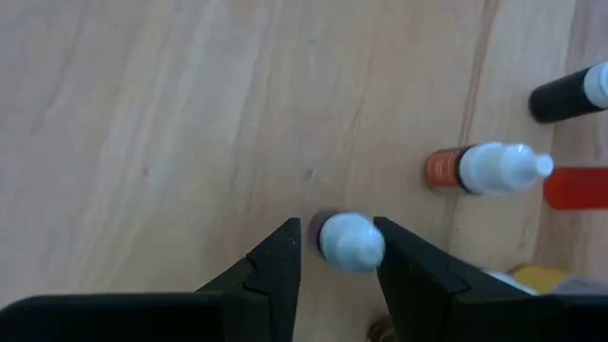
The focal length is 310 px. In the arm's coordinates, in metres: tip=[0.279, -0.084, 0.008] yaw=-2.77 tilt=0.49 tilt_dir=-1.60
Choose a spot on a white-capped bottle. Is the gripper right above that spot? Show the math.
White-capped bottle: pixel (351, 241)
Where the gripper would land: (334, 227)
Error right in the image: about -0.002 m
Error up in the image: about -0.002 m
Image right, in the arm's axes = (cos(yaw), sin(yaw)) = (cos(-2.77), sin(-2.77)) = (-0.932, -0.363)
Image up, in the arm's axes = (-sin(yaw), cos(yaw)) = (0.363, -0.932)
Move = error right * image right + error up * image up = -0.002 * (-0.932, -0.363) + (-0.002) * (0.363, -0.932) = (0.001, 0.003) m
Goal = tip + move = (0.279, -0.084) + (0.001, 0.003) = (0.280, -0.081) m
Length of the move = sqrt(0.001^2 + 0.003^2) = 0.003 m
Lined up (within 0.02 m)? 0.003 < 0.02, so yes
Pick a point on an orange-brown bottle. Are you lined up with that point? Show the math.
Orange-brown bottle: pixel (484, 168)
Where the gripper would land: (334, 227)
Error right in the image: about 0.045 m
Error up in the image: about 0.020 m
Image right, in the arm's axes = (cos(yaw), sin(yaw)) = (cos(-2.77), sin(-2.77)) = (-0.932, -0.363)
Image up, in the arm's axes = (-sin(yaw), cos(yaw)) = (0.363, -0.932)
Move = error right * image right + error up * image up = 0.045 * (-0.932, -0.363) + 0.020 * (0.363, -0.932) = (-0.035, -0.035) m
Goal = tip + move = (0.279, -0.084) + (-0.035, -0.035) = (0.244, -0.119) m
Length of the move = sqrt((-0.035)^2 + (-0.035)^2) = 0.049 m
Lined up (within 0.02 m)? 0.049 >= 0.02, so no
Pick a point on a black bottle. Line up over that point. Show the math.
Black bottle: pixel (570, 93)
Where the gripper would land: (334, 227)
Error right in the image: about 0.098 m
Error up in the image: about 0.053 m
Image right, in the arm's axes = (cos(yaw), sin(yaw)) = (cos(-2.77), sin(-2.77)) = (-0.932, -0.363)
Image up, in the arm's axes = (-sin(yaw), cos(yaw)) = (0.363, -0.932)
Move = error right * image right + error up * image up = 0.098 * (-0.932, -0.363) + 0.053 * (0.363, -0.932) = (-0.072, -0.085) m
Goal = tip + move = (0.279, -0.084) + (-0.072, -0.085) = (0.207, -0.169) m
Length of the move = sqrt((-0.072)^2 + (-0.085)^2) = 0.111 m
Lined up already (within 0.02 m)? 0.111 >= 0.02, so no
